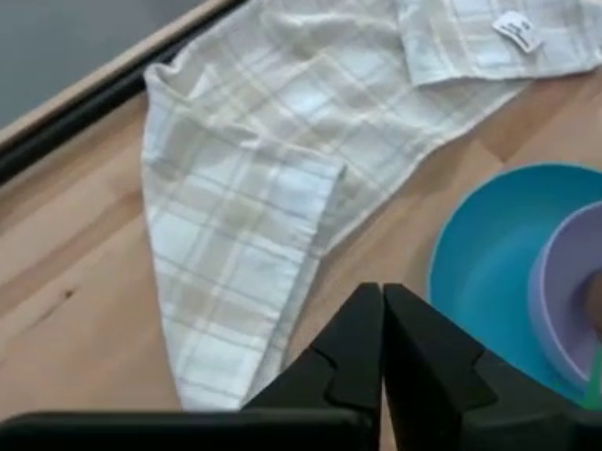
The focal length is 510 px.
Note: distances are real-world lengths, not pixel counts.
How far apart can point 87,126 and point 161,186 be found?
9.5 centimetres

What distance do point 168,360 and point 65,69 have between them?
1347 millimetres

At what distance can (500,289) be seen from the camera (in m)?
0.415

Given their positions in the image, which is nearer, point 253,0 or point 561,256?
point 561,256

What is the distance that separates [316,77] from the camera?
480mm

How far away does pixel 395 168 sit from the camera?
0.450 metres

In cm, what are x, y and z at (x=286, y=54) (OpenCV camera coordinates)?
(-1.3, -16.4, 48.7)

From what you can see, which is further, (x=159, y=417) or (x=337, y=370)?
(x=337, y=370)

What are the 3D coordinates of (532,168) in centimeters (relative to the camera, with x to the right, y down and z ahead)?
(19.9, -4.9, 42.3)

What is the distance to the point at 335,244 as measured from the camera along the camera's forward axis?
16.82 inches

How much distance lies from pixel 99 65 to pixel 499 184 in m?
1.365

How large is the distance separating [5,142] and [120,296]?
0.165 metres

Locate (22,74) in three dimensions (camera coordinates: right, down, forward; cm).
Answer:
(-77.0, -42.0, 147.1)

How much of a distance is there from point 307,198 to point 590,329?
0.250 m

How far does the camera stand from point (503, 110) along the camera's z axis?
18.97 inches

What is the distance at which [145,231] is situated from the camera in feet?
1.413

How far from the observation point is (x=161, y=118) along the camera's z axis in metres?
0.428

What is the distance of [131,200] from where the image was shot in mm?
440

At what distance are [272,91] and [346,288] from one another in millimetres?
194

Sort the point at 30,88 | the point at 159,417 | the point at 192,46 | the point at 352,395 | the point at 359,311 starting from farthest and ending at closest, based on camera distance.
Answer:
the point at 30,88 → the point at 192,46 → the point at 359,311 → the point at 352,395 → the point at 159,417

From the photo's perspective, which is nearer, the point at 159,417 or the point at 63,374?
the point at 159,417

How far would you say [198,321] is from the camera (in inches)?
15.47

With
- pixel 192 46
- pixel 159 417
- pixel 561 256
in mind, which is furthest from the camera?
pixel 192 46
